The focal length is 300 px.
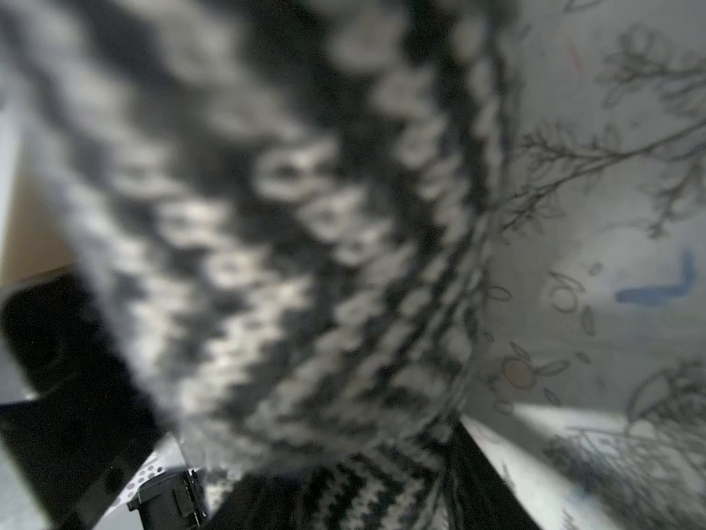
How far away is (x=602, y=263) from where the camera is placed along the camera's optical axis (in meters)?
0.06

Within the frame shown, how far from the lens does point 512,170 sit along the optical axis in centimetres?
7.2

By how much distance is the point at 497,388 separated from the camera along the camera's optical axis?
9.0 centimetres

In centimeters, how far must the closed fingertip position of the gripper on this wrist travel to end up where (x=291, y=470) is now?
3.9

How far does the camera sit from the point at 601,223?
60mm

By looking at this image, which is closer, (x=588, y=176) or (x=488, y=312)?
(x=588, y=176)

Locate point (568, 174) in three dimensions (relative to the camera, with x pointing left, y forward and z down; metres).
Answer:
(-0.048, 0.063, -0.019)

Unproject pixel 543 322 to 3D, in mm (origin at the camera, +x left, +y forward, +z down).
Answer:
(-50, 75, 14)

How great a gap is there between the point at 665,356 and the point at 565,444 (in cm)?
3.6

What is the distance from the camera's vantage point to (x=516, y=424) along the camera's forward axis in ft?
0.29

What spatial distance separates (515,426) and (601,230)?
60 mm

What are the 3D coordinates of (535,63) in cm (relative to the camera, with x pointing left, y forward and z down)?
(-4.0, 6.2, -4.1)

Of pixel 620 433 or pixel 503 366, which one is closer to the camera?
pixel 620 433

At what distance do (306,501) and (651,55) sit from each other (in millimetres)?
111

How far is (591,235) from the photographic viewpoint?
0.204 feet

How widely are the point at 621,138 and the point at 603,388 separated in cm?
5.2

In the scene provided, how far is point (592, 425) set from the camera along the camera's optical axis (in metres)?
0.07

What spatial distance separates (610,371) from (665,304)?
0.062 feet

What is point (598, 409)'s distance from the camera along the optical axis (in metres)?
0.07

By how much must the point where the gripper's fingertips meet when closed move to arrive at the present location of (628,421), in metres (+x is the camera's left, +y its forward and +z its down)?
(-0.058, -0.030, -0.017)

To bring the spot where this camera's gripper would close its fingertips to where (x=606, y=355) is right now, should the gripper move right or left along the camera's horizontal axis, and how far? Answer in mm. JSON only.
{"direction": "right", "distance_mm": 53}

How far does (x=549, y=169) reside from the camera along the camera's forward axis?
0.07m

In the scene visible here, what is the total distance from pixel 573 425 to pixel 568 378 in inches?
0.50

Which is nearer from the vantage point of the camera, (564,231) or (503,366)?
(564,231)
